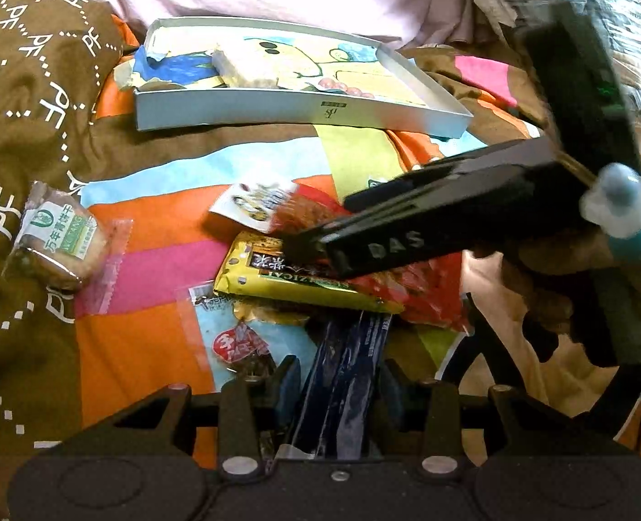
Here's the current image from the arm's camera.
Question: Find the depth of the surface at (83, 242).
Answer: 5.9 in

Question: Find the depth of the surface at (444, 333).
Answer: 8.0 in

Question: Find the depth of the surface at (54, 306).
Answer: 5.4 in

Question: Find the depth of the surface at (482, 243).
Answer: 4.4 in

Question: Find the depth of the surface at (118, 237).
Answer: 7.1 in

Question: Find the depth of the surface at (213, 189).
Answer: 8.9 in

